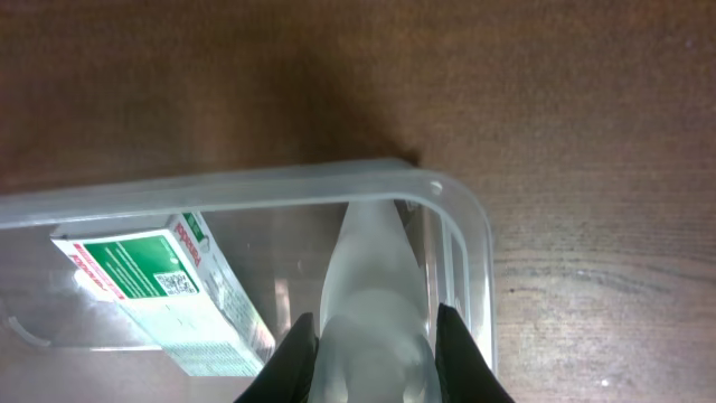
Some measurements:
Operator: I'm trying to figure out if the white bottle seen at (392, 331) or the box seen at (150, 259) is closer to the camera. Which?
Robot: The white bottle
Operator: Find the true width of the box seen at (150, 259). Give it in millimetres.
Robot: 50 mm
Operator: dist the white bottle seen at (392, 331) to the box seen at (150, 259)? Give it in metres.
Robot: 0.109 m
